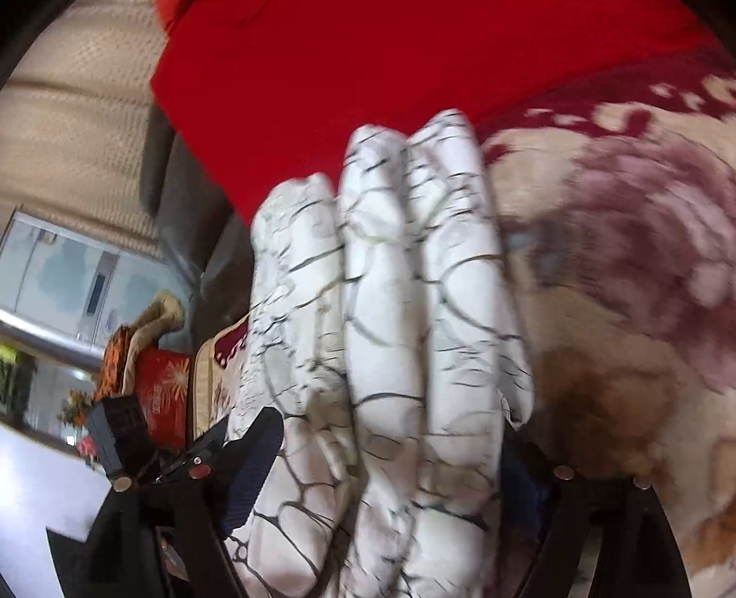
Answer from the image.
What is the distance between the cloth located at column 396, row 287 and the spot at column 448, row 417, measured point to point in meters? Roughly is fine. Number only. 0.05
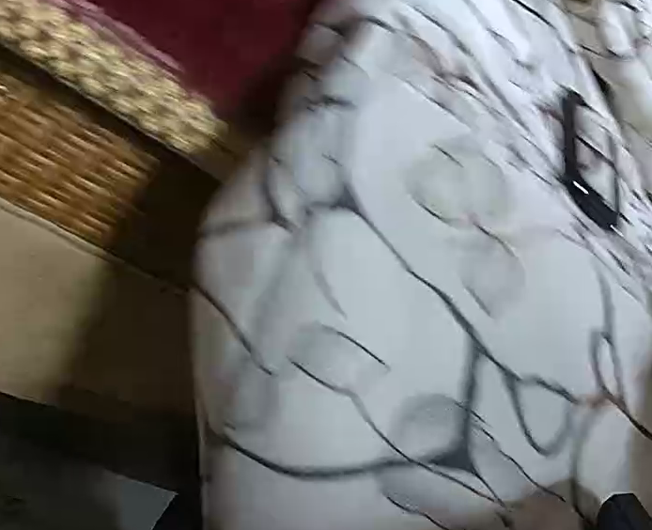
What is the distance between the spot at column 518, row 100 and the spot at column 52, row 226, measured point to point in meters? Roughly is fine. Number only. 0.11
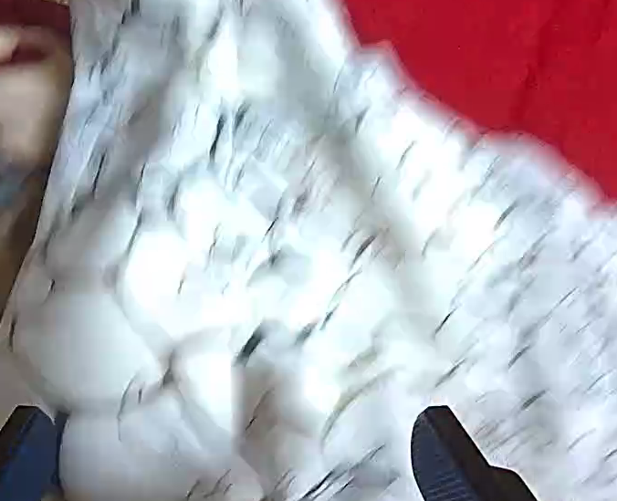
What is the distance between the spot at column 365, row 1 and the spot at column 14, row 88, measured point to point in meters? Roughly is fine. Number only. 0.24
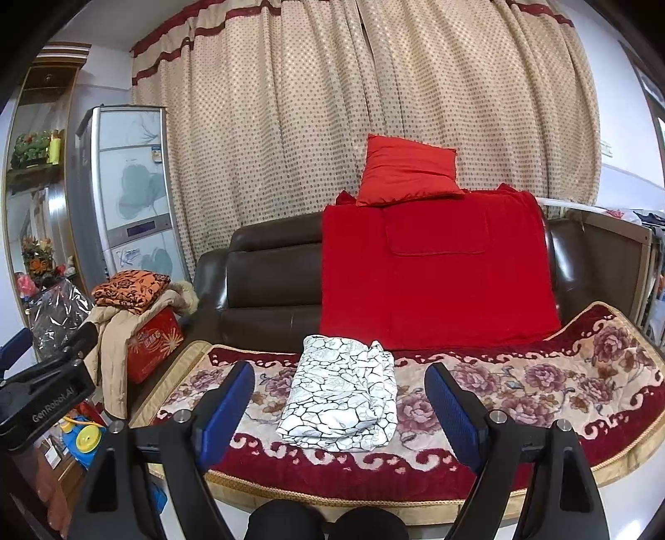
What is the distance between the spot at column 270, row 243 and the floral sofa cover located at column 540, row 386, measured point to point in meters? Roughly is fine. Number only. 1.07
